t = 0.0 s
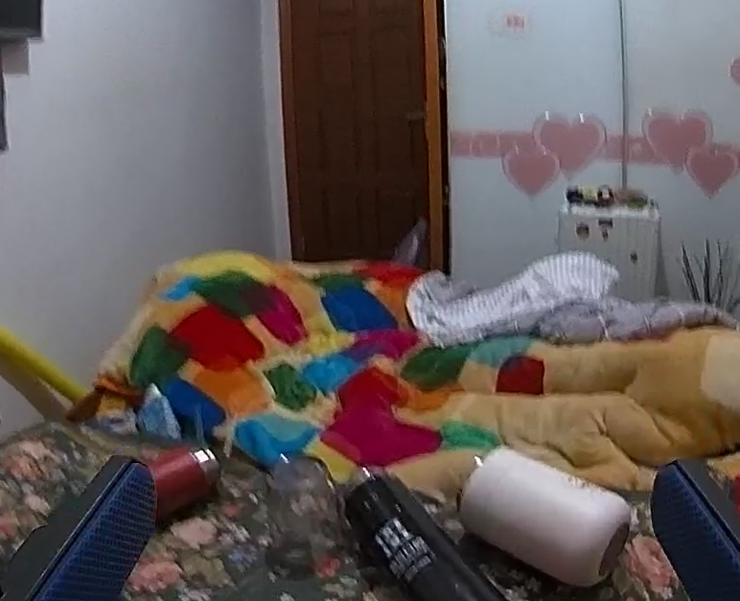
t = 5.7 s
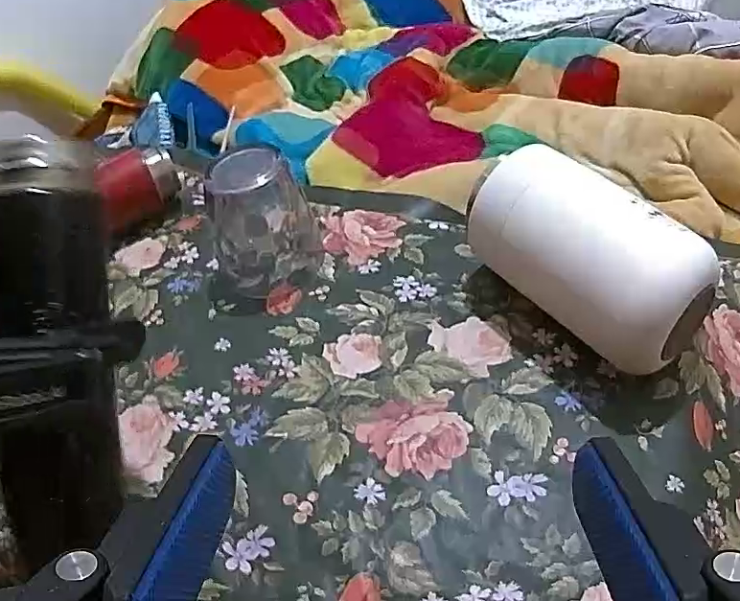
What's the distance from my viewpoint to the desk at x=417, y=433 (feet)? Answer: 1.0 feet
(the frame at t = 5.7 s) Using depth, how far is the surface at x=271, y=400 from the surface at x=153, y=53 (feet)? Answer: 2.4 feet
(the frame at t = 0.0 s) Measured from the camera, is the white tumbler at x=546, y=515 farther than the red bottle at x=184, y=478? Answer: no
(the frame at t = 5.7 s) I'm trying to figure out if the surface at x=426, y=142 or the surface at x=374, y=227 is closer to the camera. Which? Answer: the surface at x=374, y=227
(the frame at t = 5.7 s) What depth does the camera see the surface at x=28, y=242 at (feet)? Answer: 0.6 feet
